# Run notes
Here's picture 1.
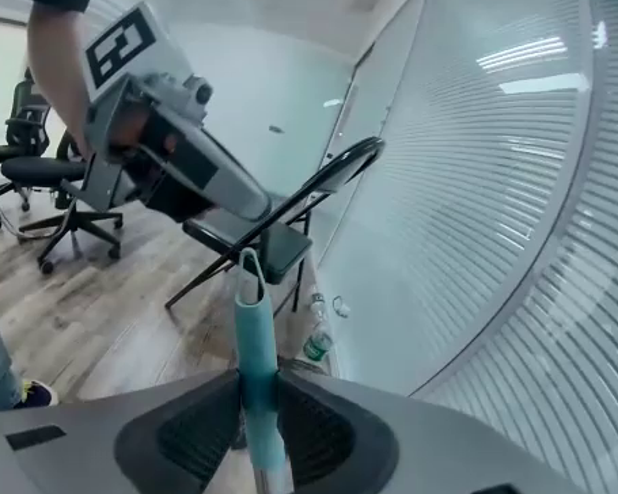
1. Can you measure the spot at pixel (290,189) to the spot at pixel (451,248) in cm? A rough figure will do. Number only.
305
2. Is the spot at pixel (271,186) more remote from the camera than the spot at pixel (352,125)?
yes
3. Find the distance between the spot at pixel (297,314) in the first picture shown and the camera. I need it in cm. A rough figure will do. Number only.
104
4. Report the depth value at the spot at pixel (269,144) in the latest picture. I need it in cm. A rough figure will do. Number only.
304
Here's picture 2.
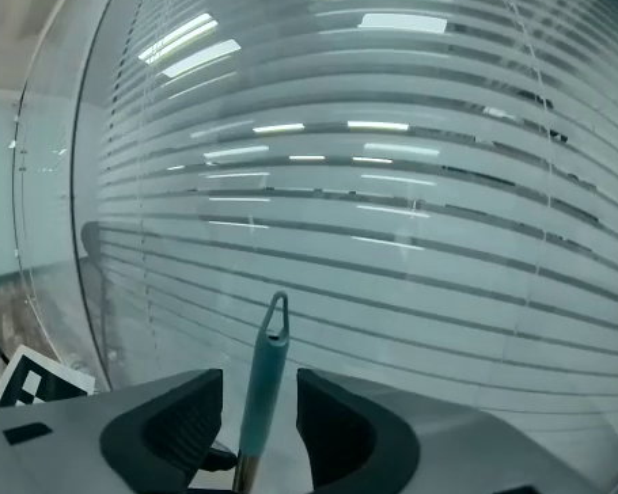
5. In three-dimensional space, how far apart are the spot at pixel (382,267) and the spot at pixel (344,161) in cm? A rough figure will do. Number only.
7
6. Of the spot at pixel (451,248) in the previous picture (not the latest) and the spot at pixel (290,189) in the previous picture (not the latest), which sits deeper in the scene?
spot at pixel (290,189) in the previous picture (not the latest)
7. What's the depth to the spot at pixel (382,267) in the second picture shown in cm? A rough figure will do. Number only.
14
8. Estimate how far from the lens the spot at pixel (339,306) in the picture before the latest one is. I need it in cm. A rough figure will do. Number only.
69
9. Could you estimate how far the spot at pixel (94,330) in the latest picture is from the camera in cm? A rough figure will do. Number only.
24
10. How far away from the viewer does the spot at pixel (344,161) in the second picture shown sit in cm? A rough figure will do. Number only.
13
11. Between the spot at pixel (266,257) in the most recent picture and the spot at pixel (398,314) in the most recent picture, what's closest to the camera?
spot at pixel (398,314) in the most recent picture
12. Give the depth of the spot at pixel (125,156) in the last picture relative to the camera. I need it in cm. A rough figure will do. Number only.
20
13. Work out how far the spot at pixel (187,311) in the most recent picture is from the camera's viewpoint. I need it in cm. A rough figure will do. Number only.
20
